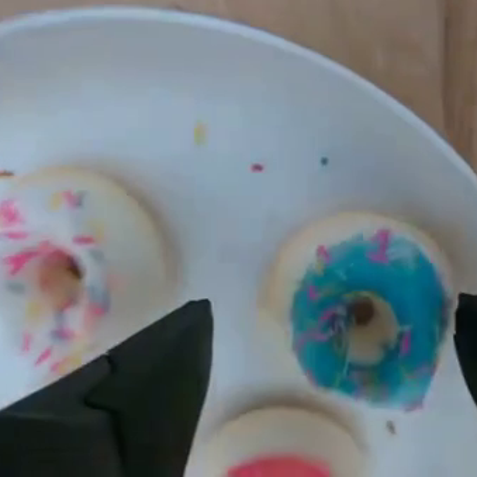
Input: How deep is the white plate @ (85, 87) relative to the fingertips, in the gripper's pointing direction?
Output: 0.013 meters.
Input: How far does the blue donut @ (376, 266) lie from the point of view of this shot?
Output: 0.106 meters.
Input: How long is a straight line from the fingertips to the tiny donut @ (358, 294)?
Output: 0.007 meters.
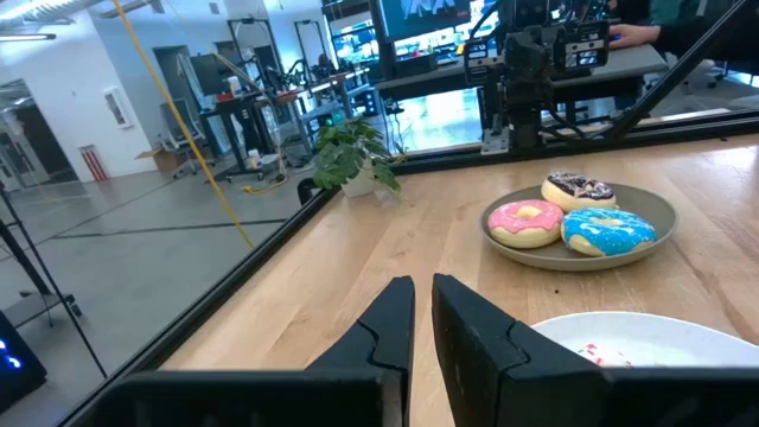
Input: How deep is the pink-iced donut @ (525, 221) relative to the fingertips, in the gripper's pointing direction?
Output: 0.301 meters.
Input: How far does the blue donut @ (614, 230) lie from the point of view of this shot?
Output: 0.361 meters.
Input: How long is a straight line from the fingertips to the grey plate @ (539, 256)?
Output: 0.296 meters.
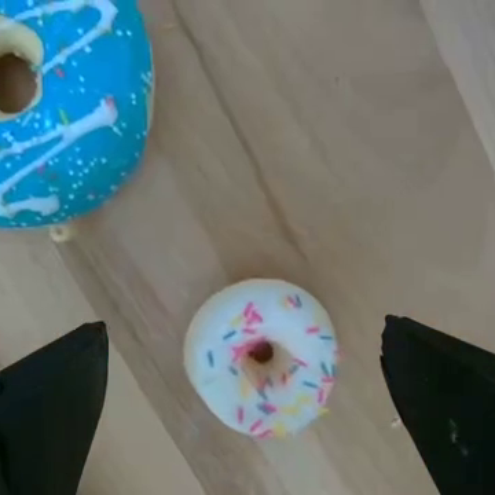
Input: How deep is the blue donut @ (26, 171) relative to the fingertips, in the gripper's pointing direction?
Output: 0.021 meters.
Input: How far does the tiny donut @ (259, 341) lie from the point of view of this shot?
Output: 0.145 meters.
